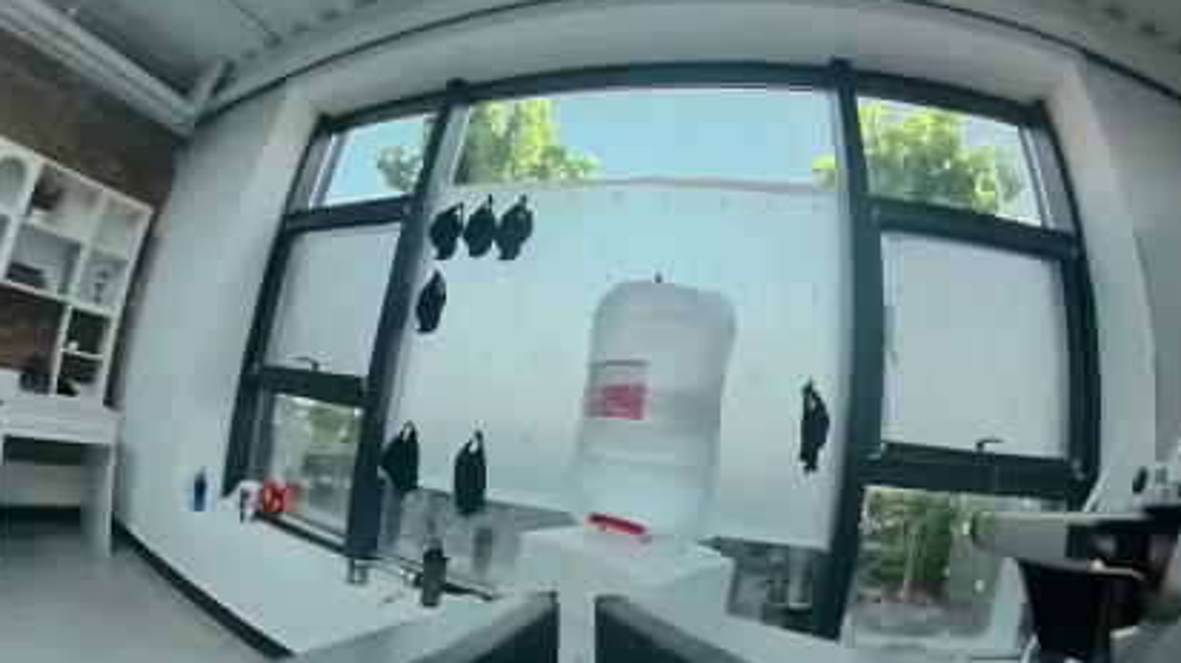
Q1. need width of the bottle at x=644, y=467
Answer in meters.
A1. about 0.234 meters

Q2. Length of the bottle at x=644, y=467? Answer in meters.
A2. about 0.416 meters

